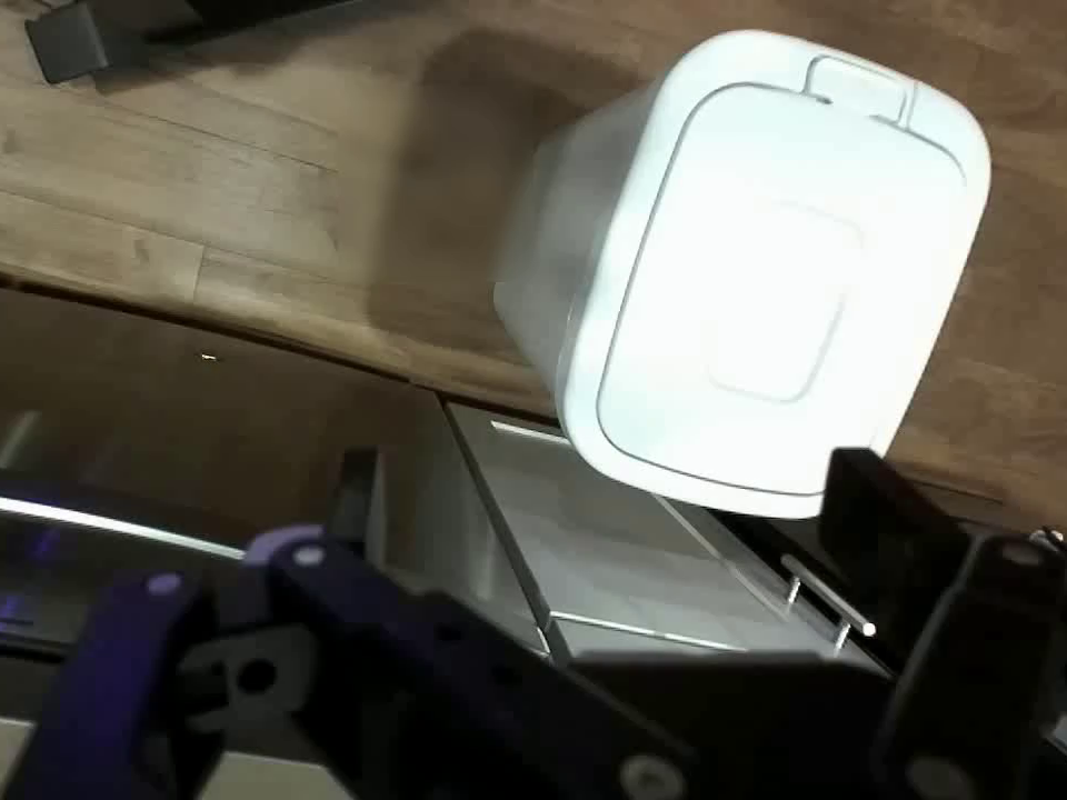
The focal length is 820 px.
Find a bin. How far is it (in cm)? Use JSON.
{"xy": [774, 290], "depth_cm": 67.2}
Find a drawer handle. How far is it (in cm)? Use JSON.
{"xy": [829, 597], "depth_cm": 74.8}
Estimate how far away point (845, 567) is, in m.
0.153
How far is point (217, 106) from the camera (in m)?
1.119
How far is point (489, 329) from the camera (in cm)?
124.9
